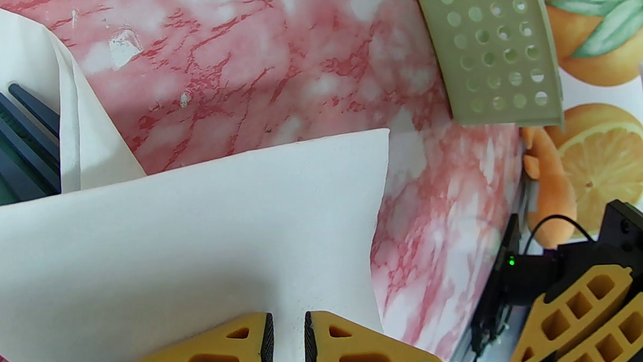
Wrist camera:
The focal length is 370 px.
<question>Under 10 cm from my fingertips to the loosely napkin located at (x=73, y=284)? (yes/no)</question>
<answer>Yes</answer>
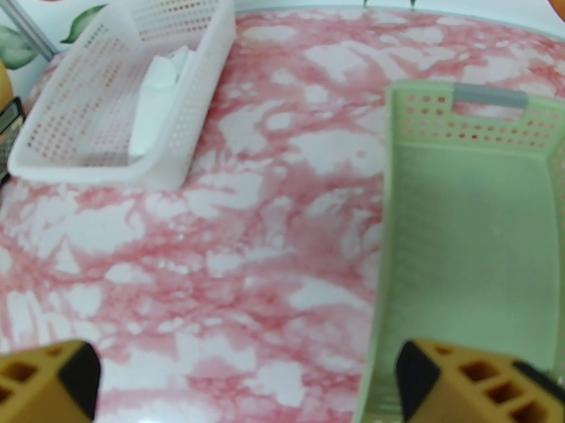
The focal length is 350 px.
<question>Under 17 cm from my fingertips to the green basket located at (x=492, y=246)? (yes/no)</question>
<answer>No</answer>
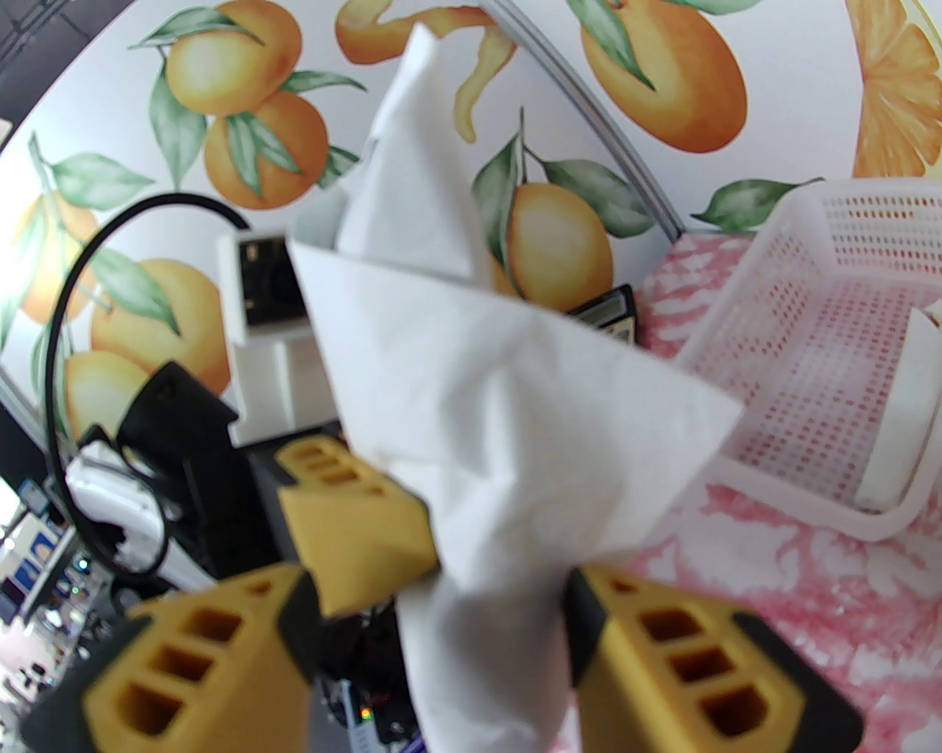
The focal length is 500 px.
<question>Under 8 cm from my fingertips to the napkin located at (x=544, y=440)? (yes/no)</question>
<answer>Yes</answer>
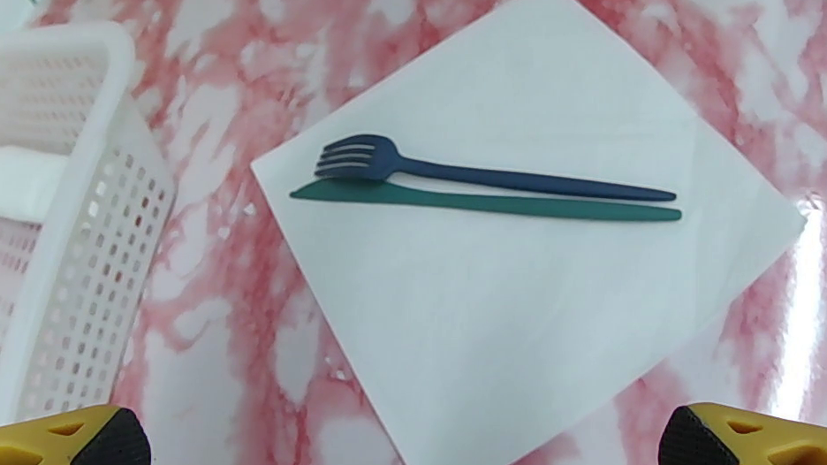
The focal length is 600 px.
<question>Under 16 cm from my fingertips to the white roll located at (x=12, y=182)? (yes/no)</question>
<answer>No</answer>
